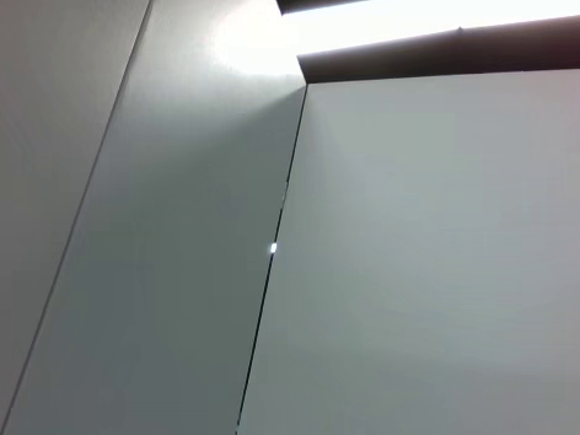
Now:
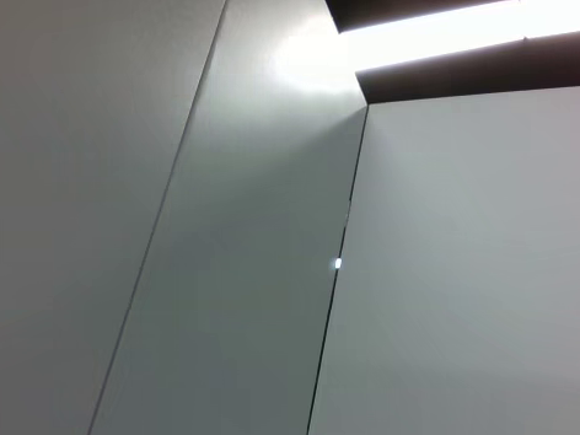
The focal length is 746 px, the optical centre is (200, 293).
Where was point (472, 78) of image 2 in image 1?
[409, 65]
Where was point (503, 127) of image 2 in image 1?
[439, 111]
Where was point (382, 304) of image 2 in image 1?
[317, 287]
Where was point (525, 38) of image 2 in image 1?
[460, 28]
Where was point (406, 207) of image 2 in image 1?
[342, 189]
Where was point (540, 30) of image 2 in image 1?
[475, 19]
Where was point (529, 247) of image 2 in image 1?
[461, 232]
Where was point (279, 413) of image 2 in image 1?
[211, 397]
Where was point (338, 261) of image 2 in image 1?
[274, 245]
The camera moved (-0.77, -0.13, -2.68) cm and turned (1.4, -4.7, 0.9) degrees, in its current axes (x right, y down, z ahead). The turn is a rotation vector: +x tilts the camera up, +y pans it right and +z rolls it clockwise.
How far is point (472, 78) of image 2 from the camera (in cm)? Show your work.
Same point in image 1: (409, 65)
Lens distortion: small
Corrected for the turn = (409, 65) rotated by (-1.4, 4.7, -0.9) degrees = (471, 75)
Parallax in y = 75 - 78 = -3 px, too small to triangulate
Depth ≈ 295.7 cm
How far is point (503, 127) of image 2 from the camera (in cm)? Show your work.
Same point in image 1: (439, 111)
Lens distortion: small
Corrected for the turn = (439, 111) rotated by (-1.4, 4.7, -0.9) degrees = (504, 121)
Parallax in y = 121 - 127 = -6 px, too small to triangulate
Depth ≈ 102.5 cm
